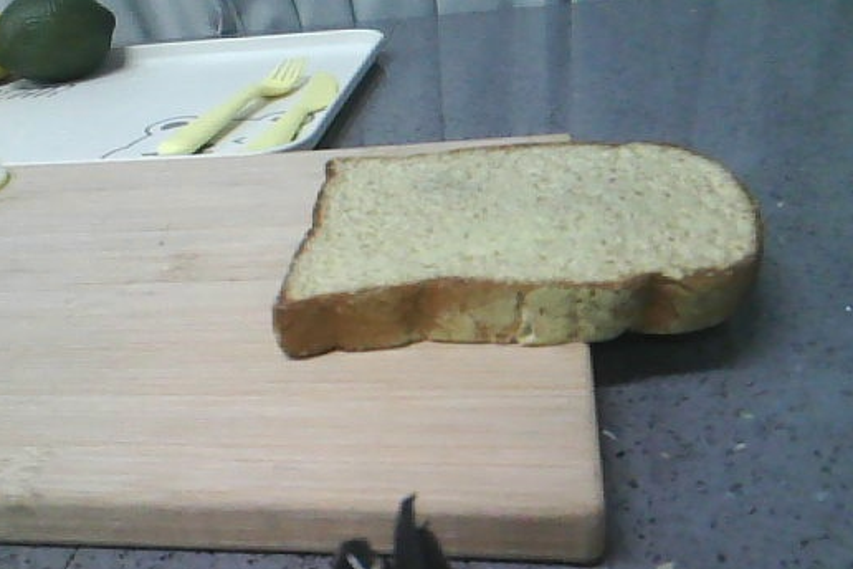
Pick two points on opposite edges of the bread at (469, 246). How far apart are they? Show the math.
True span ≈ 13.8 cm
Edges: (295, 255), (760, 233)
Span in the image = √((760 − 295)² + (255 − 233)²) = 466 px
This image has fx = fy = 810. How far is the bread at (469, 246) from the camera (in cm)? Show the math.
Depth = focal length × true span / span in the image = 810 × 13.8 / 466 = 24.0 cm
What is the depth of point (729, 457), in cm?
20.7
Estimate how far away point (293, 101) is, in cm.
50.9
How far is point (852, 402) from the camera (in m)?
0.220
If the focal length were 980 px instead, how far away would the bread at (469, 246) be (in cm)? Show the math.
Depth = focal length × true span / span in the image = 980 × 13.8 / 466 = 29.0 cm
